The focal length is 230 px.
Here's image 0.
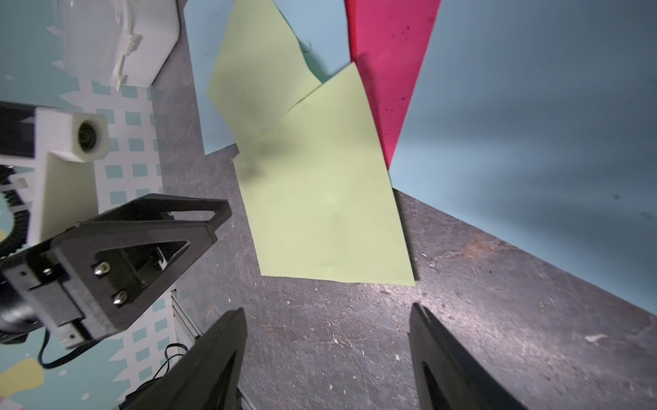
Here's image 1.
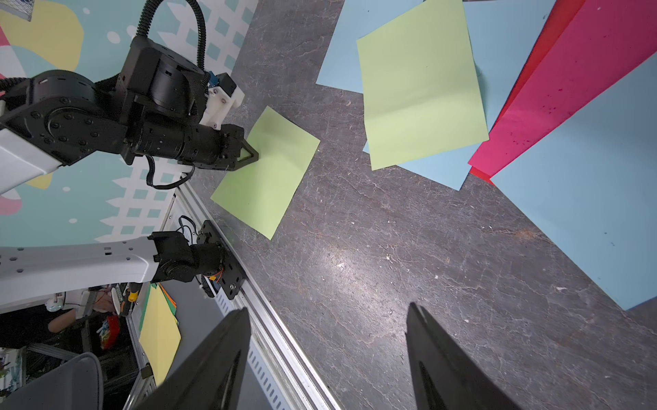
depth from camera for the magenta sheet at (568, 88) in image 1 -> 9.4 inches
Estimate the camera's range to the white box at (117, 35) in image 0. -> 13.5 inches
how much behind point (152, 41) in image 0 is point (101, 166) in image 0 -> 6.8 inches
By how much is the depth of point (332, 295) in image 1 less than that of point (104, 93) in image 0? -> 6.2 inches
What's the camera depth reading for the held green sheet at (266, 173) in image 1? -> 19.3 inches
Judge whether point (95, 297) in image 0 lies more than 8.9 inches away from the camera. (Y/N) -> N
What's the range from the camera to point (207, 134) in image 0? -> 14.1 inches
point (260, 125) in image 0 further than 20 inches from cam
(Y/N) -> N
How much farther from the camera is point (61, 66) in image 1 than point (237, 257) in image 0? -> 4.0 inches
